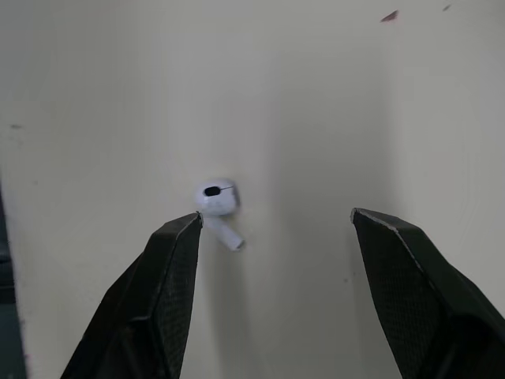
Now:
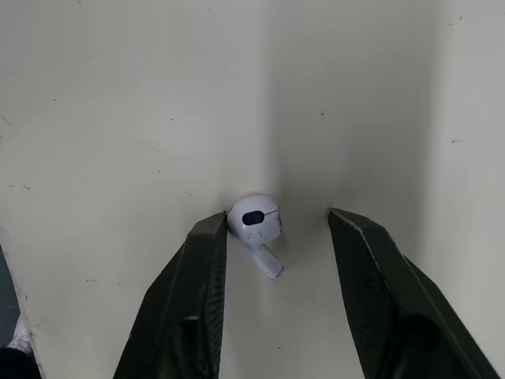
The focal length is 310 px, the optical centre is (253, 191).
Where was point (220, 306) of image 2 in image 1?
on the gripper
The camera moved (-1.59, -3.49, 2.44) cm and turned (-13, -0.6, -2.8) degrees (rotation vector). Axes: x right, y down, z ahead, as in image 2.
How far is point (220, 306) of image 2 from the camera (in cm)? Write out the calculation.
Same point in image 1: it moves with the camera, so can't triangulate
Depth by eye ≈ 8.0 cm
